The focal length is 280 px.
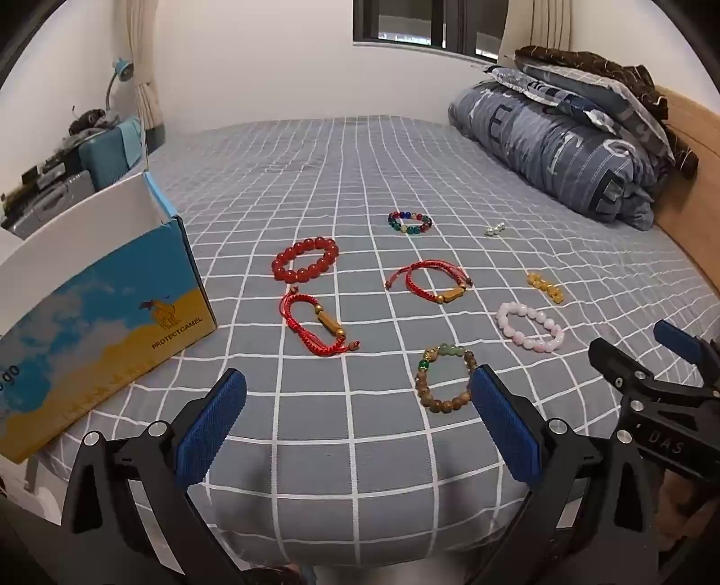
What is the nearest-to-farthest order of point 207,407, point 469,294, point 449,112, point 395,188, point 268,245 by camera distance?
point 207,407 → point 469,294 → point 268,245 → point 395,188 → point 449,112

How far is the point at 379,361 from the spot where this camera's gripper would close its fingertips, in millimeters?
83

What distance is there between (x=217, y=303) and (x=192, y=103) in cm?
130.0

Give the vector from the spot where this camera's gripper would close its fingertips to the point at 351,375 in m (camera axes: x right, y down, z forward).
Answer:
(-0.004, 0.024, 0.068)

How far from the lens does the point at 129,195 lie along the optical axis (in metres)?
0.262

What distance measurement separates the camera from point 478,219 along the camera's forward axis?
424 mm

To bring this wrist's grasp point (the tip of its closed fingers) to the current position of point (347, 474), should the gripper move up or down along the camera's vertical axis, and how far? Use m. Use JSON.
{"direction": "down", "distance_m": 0.073}

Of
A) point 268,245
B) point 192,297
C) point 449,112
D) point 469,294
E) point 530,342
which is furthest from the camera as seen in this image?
point 449,112

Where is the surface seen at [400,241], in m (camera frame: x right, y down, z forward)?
(0.054, -0.070, 0.349)

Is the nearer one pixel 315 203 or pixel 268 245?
pixel 268 245

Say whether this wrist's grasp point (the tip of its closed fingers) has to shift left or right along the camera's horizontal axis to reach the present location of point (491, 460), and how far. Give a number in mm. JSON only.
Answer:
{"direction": "right", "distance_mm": 87}

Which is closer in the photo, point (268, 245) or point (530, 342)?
point (530, 342)

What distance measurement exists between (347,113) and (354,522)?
1.328m

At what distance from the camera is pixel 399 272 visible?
296 millimetres

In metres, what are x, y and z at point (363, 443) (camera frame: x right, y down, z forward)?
(0.004, 0.093, 0.157)

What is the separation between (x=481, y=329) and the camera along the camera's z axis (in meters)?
0.239

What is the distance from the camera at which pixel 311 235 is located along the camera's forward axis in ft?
1.167

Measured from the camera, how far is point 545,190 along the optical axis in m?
0.641

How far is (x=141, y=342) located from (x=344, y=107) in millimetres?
1230

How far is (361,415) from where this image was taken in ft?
0.565

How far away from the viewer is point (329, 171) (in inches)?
24.54

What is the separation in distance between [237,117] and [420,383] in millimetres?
1344

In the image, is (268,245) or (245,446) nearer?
(245,446)

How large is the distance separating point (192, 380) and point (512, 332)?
285mm

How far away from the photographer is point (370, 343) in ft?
0.741

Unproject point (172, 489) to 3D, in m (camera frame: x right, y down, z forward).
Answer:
(-0.044, 0.046, 0.042)

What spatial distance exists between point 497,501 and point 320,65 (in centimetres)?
138.6
